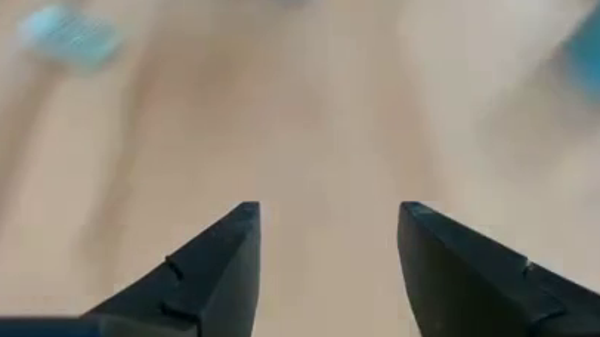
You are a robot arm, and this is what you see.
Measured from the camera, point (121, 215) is 8.6 inches away.
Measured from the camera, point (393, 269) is 10.1 inches away.
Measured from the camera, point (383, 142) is 12.2 inches away.
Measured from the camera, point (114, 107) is 9.9 inches away.
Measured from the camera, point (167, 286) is 2.6 inches away.
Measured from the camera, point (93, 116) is 9.6 inches away.
